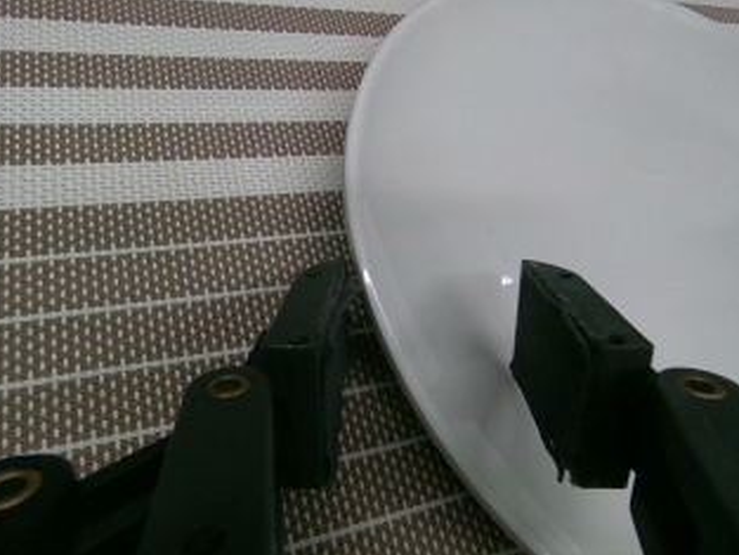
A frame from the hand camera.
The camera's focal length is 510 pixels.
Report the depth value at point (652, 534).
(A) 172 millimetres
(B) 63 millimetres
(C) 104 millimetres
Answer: (B) 63 millimetres
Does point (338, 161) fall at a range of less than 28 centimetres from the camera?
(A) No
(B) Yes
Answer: (B) Yes
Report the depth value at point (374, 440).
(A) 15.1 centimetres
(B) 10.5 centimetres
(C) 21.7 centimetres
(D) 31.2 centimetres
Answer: (B) 10.5 centimetres
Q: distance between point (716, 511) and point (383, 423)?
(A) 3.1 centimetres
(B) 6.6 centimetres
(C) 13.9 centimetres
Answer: (B) 6.6 centimetres
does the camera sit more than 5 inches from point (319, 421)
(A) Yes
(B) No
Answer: (B) No
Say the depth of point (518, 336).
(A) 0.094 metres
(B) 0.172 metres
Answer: (A) 0.094 metres
